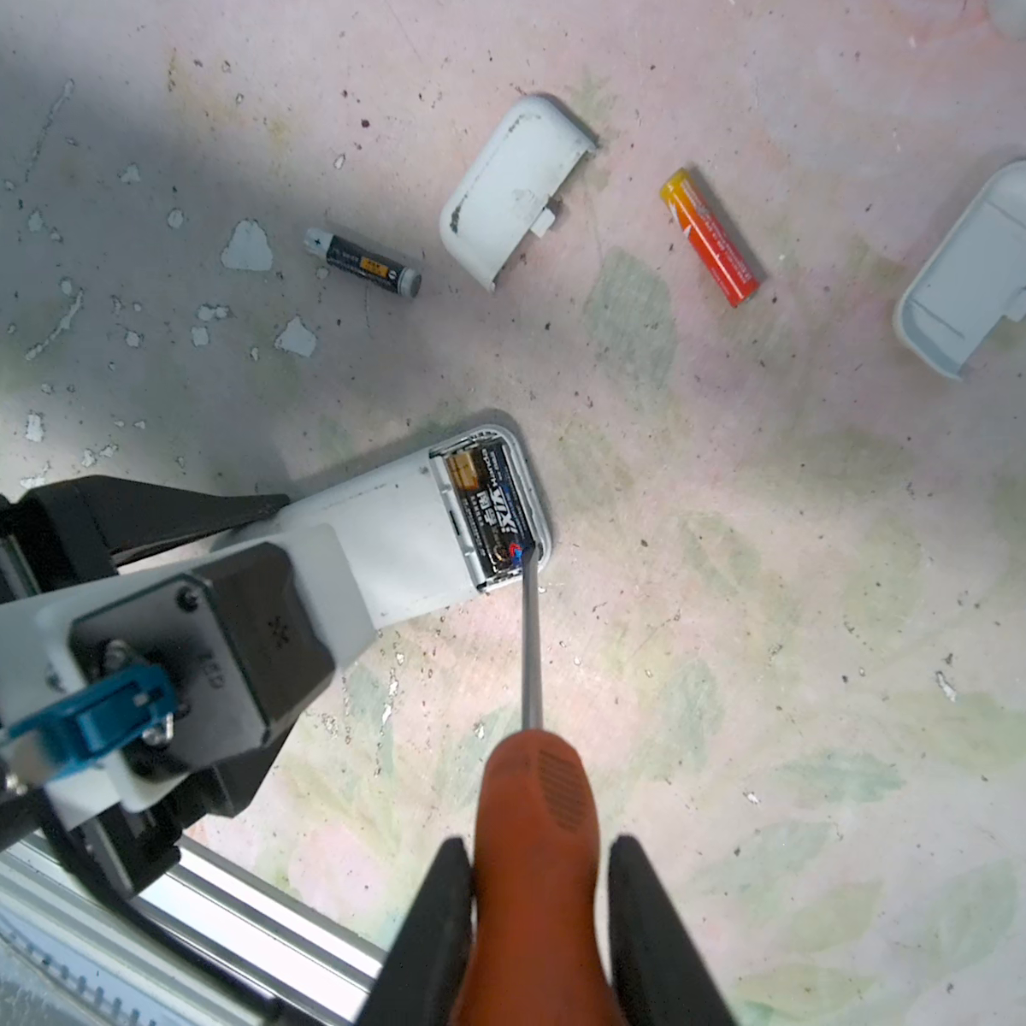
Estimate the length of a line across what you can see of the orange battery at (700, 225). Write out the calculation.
Real size ≈ 4.3 cm
Edges: (670, 177), (746, 297)
Apparent size = √((746 − 670)² + (297 − 177)²) = 142 px
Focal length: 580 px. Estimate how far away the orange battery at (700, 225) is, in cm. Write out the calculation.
Distance from the camera = focal length × real size / apparent size = 580 × 4.3 / 142 = 17.6 cm
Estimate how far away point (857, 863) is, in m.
0.23
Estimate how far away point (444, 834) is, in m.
0.25
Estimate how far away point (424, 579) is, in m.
0.22
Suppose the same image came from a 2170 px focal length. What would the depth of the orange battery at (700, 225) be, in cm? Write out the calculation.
Distance from the camera = focal length × real size / apparent size = 2170 × 4.3 / 142 = 65.7 cm
